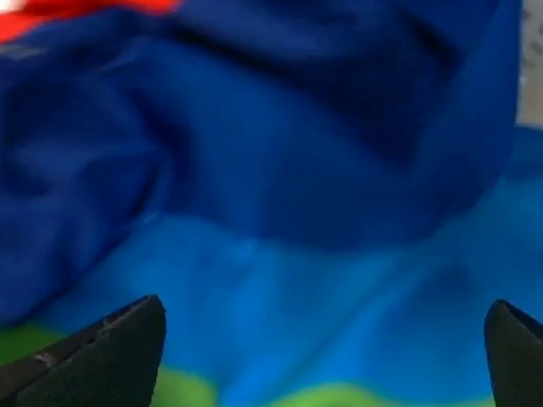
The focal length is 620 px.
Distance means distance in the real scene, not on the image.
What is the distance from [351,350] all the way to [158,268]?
8.1 centimetres

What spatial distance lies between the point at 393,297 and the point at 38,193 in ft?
0.428

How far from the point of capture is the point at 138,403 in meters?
0.136

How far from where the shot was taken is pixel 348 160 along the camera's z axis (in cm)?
20.2

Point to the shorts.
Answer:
[303,174]

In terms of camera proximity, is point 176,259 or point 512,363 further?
point 176,259

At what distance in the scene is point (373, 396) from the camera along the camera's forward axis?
0.201 m

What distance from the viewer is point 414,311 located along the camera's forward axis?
198 mm

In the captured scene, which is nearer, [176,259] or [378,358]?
[378,358]

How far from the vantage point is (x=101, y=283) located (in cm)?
24.9

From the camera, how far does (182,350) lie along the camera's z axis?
235 millimetres

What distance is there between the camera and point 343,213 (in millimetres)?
207

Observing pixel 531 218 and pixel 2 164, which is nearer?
pixel 531 218

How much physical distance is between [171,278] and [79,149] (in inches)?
2.21

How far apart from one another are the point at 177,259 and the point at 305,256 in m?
0.052

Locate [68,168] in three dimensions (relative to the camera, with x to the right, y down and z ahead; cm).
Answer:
(-6.9, -1.2, 22.3)

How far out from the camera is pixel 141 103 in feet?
0.725

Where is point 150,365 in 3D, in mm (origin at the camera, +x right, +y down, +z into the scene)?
(-27, 37, 145)
